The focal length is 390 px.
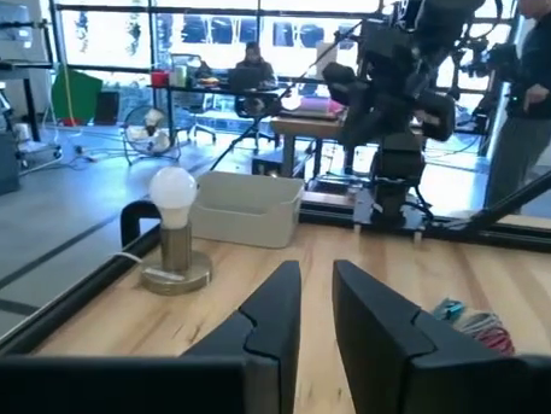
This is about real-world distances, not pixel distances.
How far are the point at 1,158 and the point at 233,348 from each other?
3.823 metres

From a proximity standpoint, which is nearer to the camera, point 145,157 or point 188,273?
point 188,273

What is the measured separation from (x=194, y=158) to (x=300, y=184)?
139.84 inches

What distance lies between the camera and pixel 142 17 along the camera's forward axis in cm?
450.7

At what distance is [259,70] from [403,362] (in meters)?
3.740

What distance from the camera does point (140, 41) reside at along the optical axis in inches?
180.73

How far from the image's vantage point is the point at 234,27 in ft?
14.384

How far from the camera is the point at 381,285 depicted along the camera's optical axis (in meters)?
0.086

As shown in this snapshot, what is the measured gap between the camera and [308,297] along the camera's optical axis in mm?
503

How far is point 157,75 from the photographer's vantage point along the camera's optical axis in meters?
3.832

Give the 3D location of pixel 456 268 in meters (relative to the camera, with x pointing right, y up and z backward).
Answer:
(0.276, -0.094, -0.589)

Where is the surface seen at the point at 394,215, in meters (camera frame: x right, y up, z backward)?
(0.215, -0.016, -0.701)

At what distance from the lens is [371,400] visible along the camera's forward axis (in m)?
0.073

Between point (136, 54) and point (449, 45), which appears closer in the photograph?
point (449, 45)

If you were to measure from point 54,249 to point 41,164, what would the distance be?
77.00 inches

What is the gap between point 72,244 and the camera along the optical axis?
2462 mm

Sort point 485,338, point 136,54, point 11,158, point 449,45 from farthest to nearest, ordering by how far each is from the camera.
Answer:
point 136,54
point 11,158
point 449,45
point 485,338

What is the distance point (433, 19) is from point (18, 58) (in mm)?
4429

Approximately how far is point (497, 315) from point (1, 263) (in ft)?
8.232

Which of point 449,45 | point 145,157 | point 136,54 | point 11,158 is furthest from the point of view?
point 136,54

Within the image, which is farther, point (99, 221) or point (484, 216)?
point (99, 221)

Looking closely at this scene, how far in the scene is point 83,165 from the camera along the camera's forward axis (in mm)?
4082

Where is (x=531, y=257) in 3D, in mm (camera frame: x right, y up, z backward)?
(424, -84, -634)
